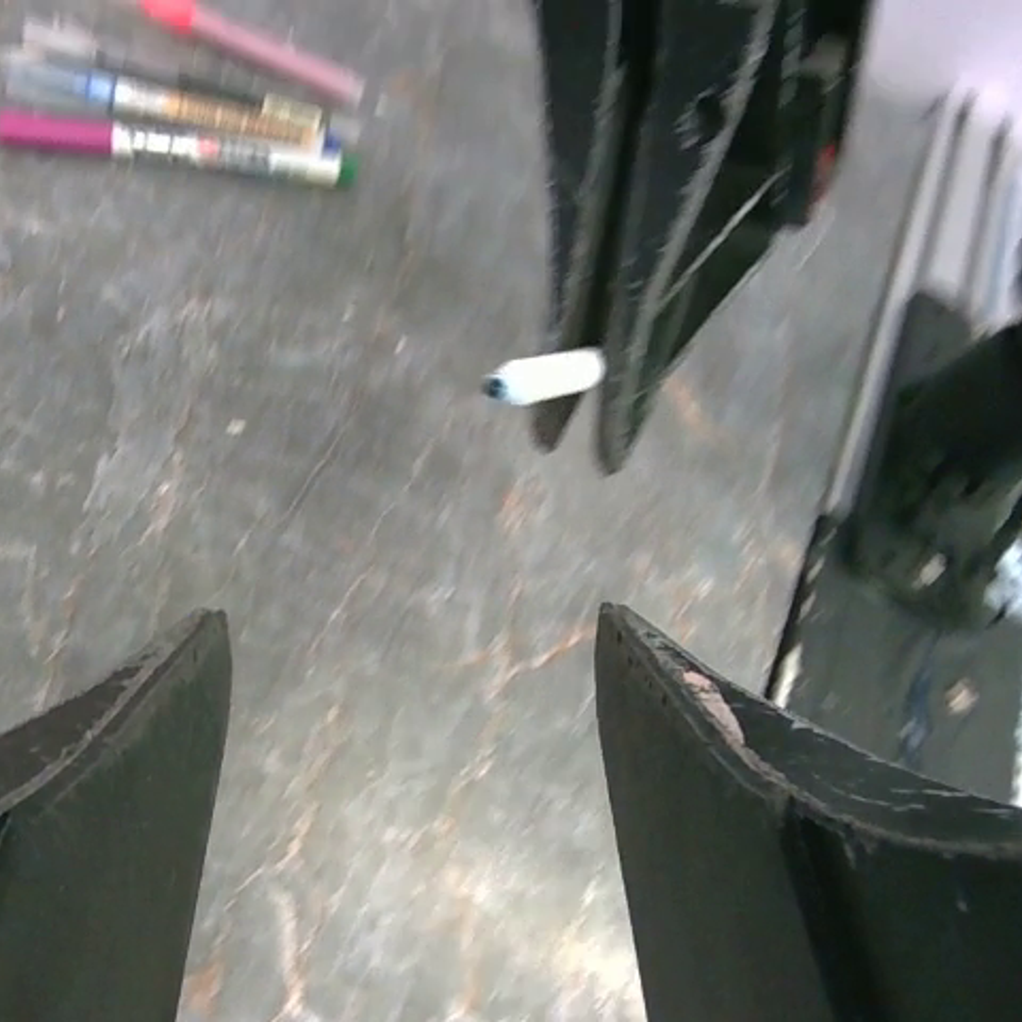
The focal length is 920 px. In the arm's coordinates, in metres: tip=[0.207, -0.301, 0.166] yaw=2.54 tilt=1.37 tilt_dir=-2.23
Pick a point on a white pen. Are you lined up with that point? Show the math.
White pen: pixel (544, 377)
Spot straight below the gripper: (265, 801)
Gap right in the image: about 0.026 m
Gap up in the image: about 0.056 m
Image right, in the arm's axes = (cos(yaw), sin(yaw)) = (cos(2.54), sin(2.54)) = (-0.824, 0.566)
Image up, in the arm's axes = (-sin(yaw), cos(yaw)) = (-0.566, -0.824)
Move = gap right * image right + gap up * image up = 0.026 * (-0.824, 0.566) + 0.056 * (-0.566, -0.824) = (-0.053, -0.031) m
Goal = tip + move = (0.207, -0.301) + (-0.053, -0.031) = (0.154, -0.332) m
Distance to move = sqrt((-0.053)^2 + (-0.031)^2) = 0.061 m
Lined up (within 0.02 m)? 0.061 >= 0.02, so no
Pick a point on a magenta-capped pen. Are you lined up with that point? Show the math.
Magenta-capped pen: pixel (248, 41)
Spot straight below the gripper: (265, 801)
Gap right in the image: about -0.036 m
Gap up in the image: about 0.322 m
Image right, in the arm's axes = (cos(yaw), sin(yaw)) = (cos(2.54), sin(2.54)) = (-0.824, 0.566)
Image up, in the arm's axes = (-sin(yaw), cos(yaw)) = (-0.566, -0.824)
Move = gap right * image right + gap up * image up = -0.036 * (-0.824, 0.566) + 0.322 * (-0.566, -0.824) = (-0.153, -0.286) m
Goal = tip + move = (0.207, -0.301) + (-0.153, -0.286) = (0.054, -0.587) m
Distance to move = sqrt((-0.153)^2 + (-0.286)^2) = 0.324 m
Lined up (within 0.02 m)? 0.324 >= 0.02, so no
